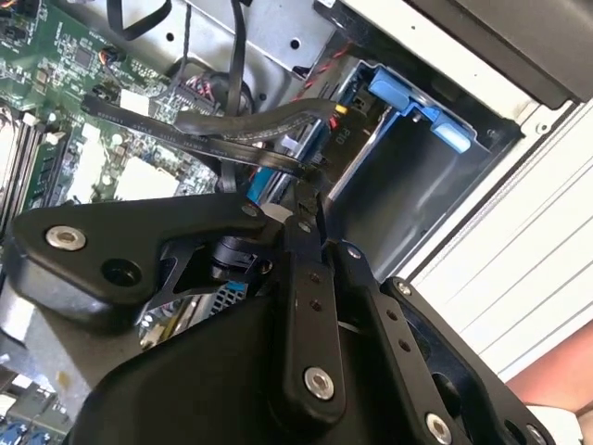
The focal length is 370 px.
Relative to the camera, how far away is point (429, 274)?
36.8 centimetres

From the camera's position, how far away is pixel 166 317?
0.375 meters

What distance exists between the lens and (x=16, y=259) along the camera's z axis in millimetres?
63

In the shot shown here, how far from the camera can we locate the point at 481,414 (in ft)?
0.268

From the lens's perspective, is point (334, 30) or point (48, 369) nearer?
point (48, 369)

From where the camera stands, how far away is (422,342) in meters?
0.105

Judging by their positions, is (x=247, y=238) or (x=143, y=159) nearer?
(x=247, y=238)

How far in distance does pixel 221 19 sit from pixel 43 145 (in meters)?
0.188

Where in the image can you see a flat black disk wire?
[251,129]

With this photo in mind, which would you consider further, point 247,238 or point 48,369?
point 247,238

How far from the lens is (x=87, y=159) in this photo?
0.312m

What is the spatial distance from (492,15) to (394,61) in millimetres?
38

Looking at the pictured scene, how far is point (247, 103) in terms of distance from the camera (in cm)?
28.2

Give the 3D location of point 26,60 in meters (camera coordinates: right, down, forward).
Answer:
(-0.208, -0.124, 0.280)

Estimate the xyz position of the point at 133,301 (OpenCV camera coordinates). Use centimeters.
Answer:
(-2.9, 1.4, 6.5)

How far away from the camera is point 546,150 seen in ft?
1.003

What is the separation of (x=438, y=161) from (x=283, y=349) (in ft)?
0.542

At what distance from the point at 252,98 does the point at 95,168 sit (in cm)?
15.1
